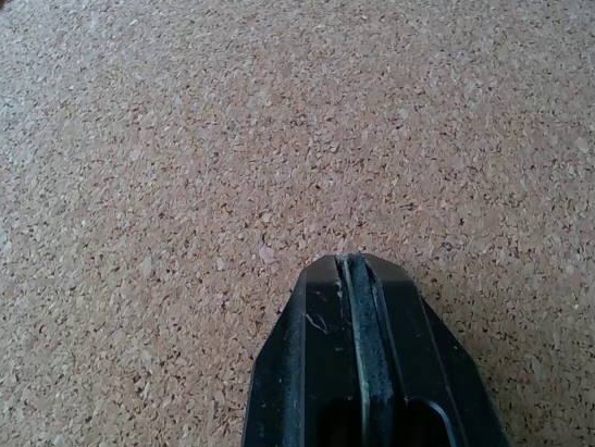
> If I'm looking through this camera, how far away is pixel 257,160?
125 mm
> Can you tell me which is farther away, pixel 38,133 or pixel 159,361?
pixel 38,133
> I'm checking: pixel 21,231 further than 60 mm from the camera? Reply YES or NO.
YES
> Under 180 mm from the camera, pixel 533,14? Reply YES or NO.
YES
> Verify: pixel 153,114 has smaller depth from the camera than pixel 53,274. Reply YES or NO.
NO
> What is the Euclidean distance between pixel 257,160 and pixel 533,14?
99 mm
